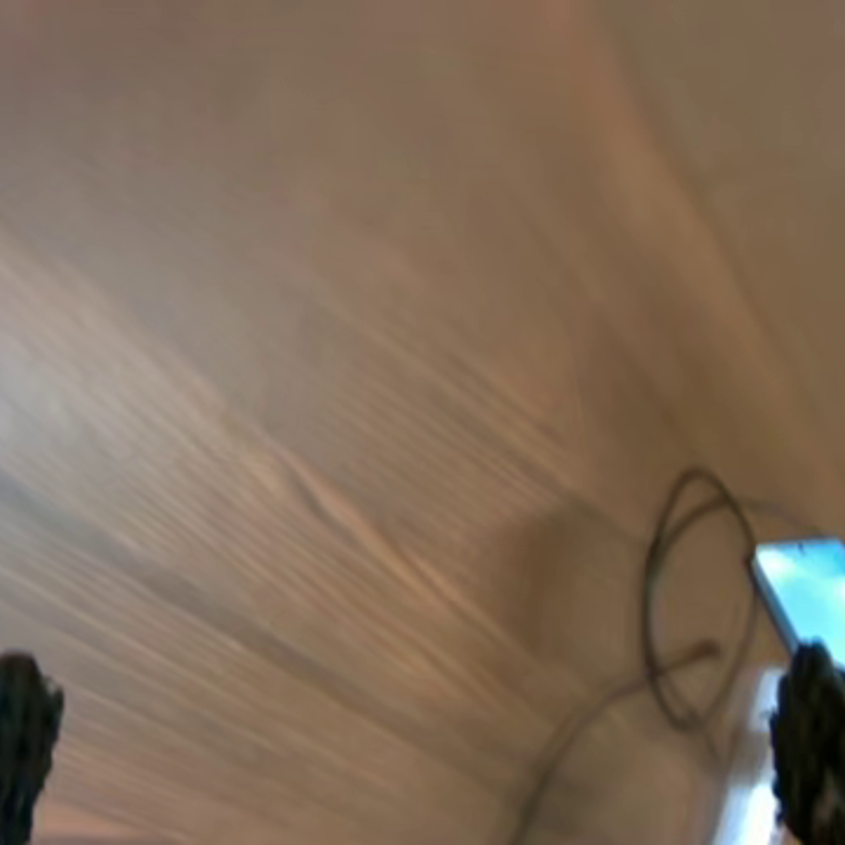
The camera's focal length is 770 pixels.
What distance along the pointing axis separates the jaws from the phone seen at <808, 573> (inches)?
9.0 in
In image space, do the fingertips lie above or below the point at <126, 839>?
above
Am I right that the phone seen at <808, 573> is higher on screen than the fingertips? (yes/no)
yes
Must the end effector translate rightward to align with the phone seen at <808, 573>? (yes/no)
yes
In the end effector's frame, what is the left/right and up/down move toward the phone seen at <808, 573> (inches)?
right by 7.4 in, then down by 6.1 in
